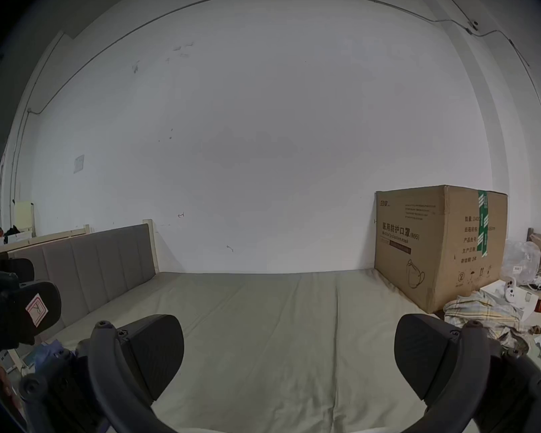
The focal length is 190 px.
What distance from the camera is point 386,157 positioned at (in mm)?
1034

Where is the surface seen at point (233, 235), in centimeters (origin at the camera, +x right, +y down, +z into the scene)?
(-22.7, 11.7, 115.5)

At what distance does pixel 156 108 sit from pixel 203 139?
21.29 inches

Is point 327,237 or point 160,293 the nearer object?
point 160,293

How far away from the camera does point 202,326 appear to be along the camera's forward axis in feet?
1.913

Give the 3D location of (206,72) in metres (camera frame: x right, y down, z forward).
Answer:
(-0.496, -1.060, 1.102)

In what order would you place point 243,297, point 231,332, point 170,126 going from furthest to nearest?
1. point 170,126
2. point 243,297
3. point 231,332

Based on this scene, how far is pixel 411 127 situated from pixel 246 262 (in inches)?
57.66

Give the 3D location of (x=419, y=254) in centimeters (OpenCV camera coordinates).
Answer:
(61.3, 15.2, 61.4)

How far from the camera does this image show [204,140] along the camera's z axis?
3.719 feet

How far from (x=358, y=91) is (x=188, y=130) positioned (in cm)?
115.8

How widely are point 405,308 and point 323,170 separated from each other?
856 mm

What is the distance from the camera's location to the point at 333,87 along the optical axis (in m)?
1.035

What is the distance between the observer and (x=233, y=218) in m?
1.149

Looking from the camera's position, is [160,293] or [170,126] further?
[170,126]

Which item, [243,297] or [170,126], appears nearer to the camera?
[243,297]

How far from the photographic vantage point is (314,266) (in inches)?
44.29

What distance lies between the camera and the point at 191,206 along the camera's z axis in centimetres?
116.6

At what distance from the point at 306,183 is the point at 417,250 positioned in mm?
704

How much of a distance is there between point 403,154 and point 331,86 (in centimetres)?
66.3

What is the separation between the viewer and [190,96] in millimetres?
1121

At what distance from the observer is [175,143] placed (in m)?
1.149

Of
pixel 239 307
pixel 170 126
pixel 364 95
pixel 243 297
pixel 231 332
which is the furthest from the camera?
pixel 170 126
